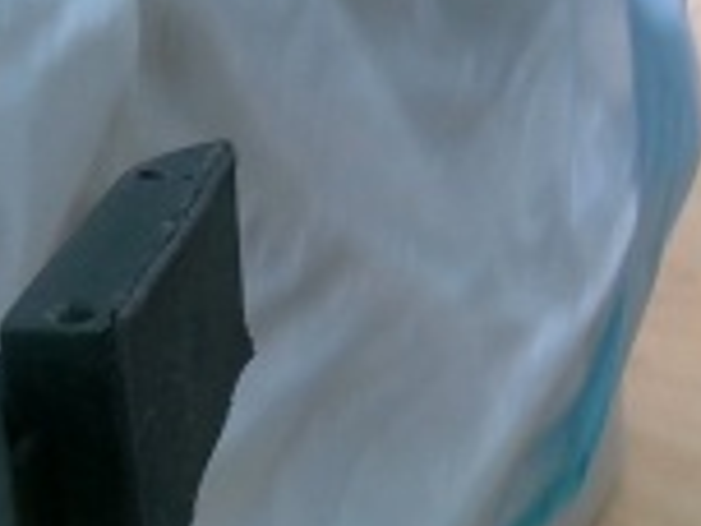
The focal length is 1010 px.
> How much distance separates the camera from pixel [306, 223]? Spell it out.
One hundred sixty-six millimetres
> Tell me the distance from the viewpoint to pixel [468, 48]. Spell it out.
One hundred sixty-three millimetres
> Work out how far pixel [624, 71] is from the camera's viewpoint. Spell it out.
One hundred eighty-two millimetres
> Farther one, pixel [380, 48] or pixel [408, 472]?
Pixel [408, 472]
